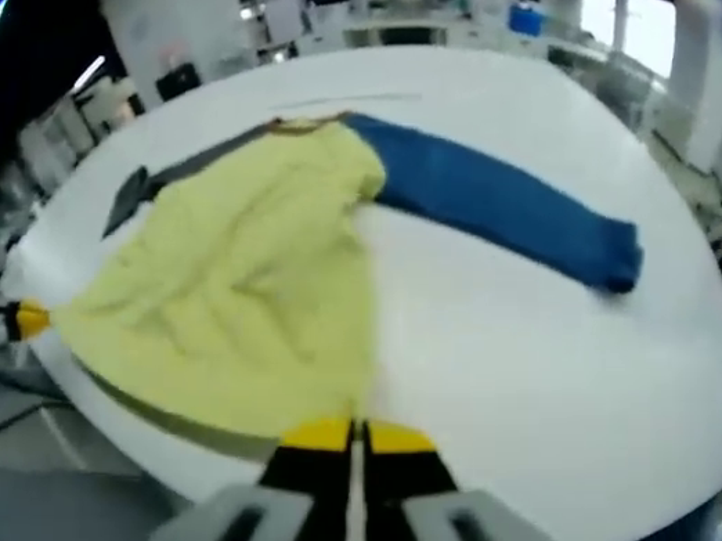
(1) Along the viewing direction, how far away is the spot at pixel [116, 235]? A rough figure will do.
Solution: 13 inches
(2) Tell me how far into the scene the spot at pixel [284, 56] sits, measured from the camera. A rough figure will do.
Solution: 91 inches
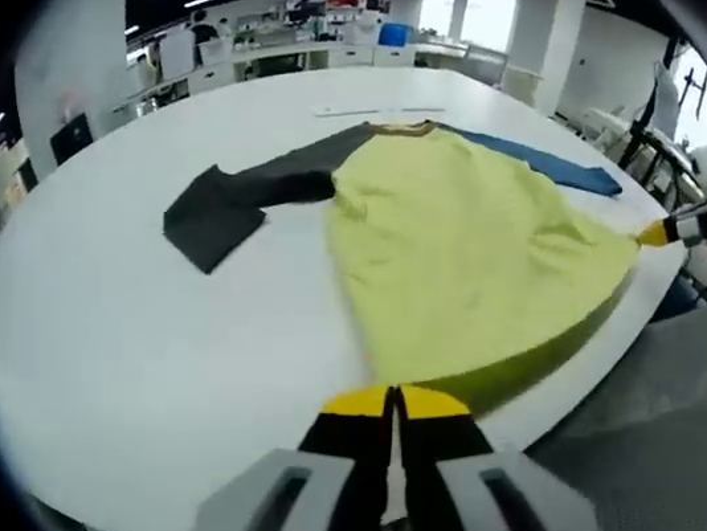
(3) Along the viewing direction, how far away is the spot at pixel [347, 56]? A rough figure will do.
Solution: 74 inches
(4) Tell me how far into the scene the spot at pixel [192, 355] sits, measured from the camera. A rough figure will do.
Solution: 7 inches
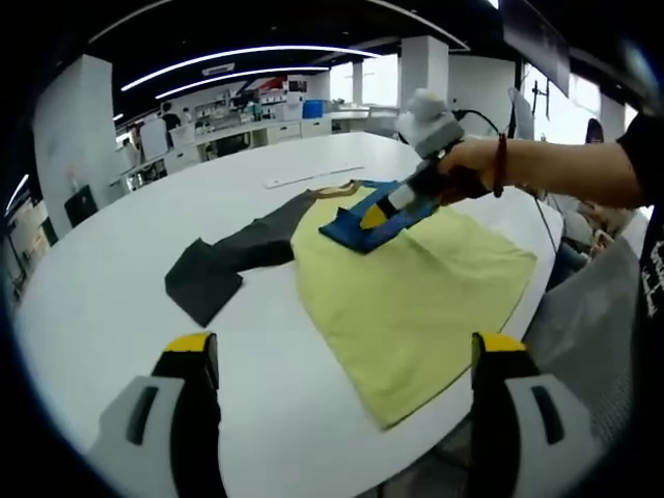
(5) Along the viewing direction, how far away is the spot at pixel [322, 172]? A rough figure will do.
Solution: 24 inches
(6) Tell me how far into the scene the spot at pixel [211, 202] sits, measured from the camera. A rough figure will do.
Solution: 19 inches
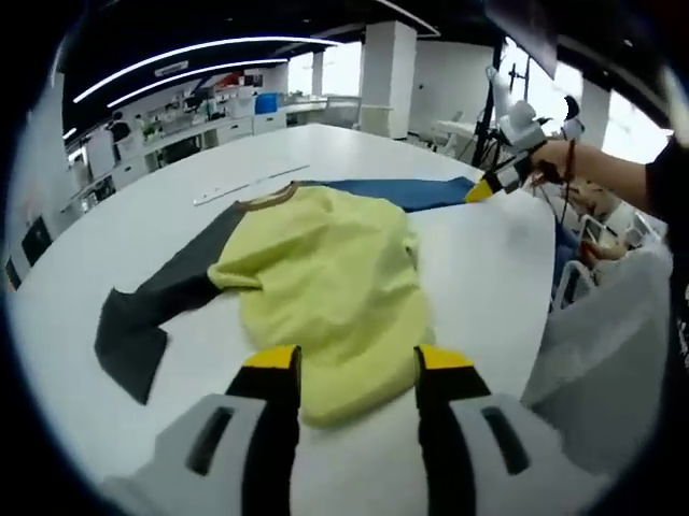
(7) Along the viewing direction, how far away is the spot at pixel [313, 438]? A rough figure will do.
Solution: 5 inches
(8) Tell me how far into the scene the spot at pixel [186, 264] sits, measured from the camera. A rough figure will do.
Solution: 10 inches
